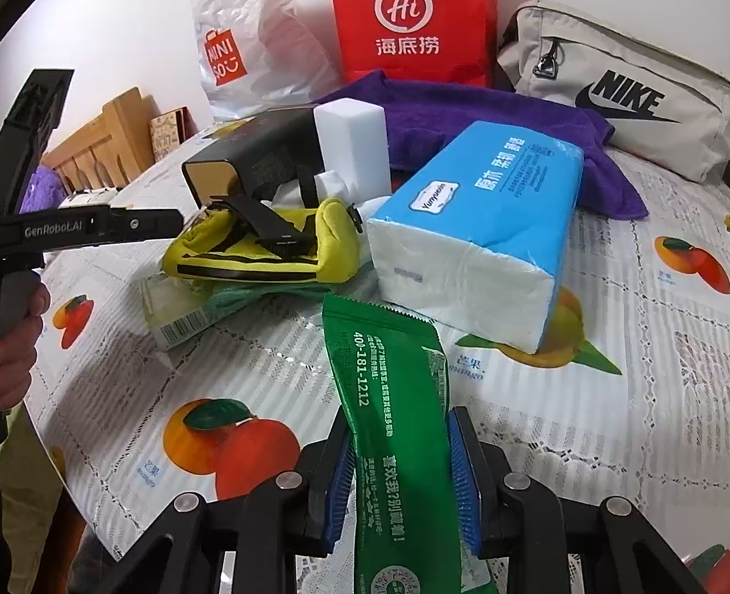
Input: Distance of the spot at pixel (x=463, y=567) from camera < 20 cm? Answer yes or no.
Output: yes
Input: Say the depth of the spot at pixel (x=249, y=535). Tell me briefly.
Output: Around 5.4 cm.
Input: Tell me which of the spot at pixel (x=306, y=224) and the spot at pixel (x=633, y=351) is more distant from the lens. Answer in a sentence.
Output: I think the spot at pixel (x=306, y=224).
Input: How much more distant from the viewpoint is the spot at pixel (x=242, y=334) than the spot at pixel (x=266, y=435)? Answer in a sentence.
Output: That's about 4.4 cm.
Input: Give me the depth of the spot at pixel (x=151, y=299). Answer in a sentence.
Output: I'd estimate 17.8 cm.
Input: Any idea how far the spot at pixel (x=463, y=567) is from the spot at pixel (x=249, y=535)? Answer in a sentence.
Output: They're about 7.1 cm apart.
